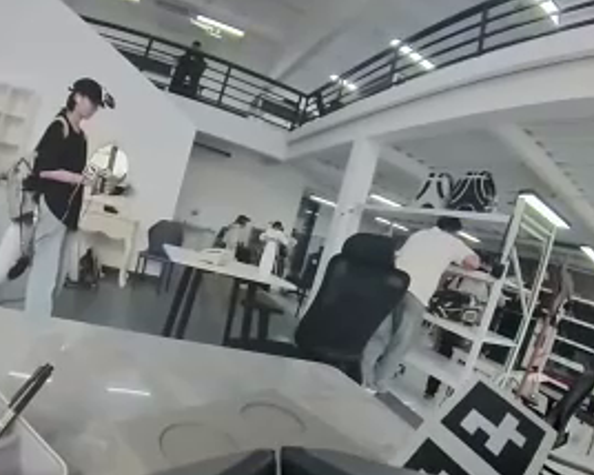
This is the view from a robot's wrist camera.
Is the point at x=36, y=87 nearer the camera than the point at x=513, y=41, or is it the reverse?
The point at x=513, y=41.
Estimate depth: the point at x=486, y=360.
2.51 meters.
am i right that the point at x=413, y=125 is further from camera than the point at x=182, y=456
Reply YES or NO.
YES.
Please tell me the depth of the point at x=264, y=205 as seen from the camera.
6.34 meters.
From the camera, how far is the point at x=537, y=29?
2.46 meters.
